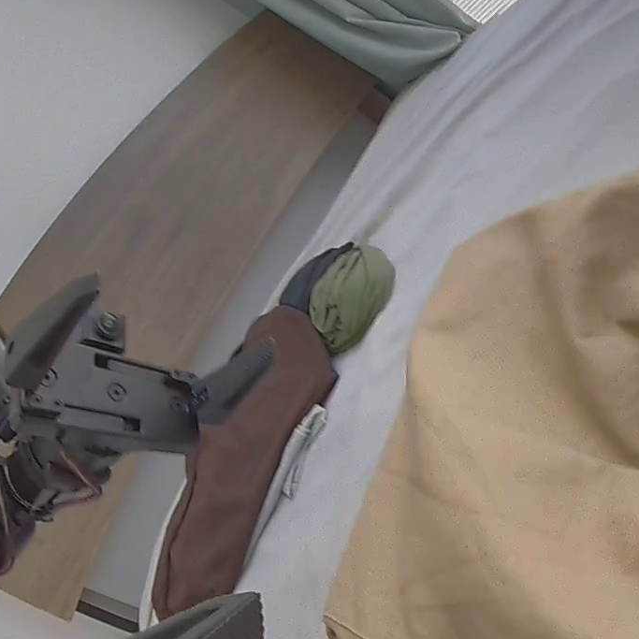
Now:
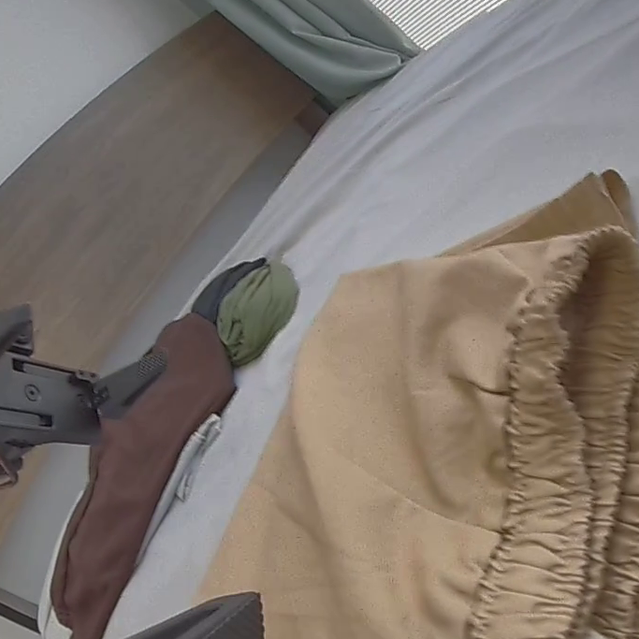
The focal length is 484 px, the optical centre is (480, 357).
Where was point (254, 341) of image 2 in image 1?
[352, 327]
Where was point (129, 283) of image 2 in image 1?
[210, 284]
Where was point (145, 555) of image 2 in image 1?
[253, 557]
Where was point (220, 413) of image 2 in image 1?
[323, 403]
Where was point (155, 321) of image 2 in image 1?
[241, 319]
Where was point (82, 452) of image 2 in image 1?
[178, 459]
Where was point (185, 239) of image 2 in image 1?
[262, 236]
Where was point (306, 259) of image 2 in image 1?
[398, 239]
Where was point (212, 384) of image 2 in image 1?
[312, 374]
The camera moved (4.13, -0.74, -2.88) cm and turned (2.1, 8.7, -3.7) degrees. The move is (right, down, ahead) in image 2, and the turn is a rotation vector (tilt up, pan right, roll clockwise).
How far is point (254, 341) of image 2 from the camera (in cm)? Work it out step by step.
Match in image 1: (352, 327)
Lens distortion: too large to triangulate
Estimated depth ≈ 47.0 cm
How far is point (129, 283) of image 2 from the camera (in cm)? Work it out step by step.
Match in image 1: (210, 284)
Lens distortion: too large to triangulate
Estimated depth ≈ 87.1 cm
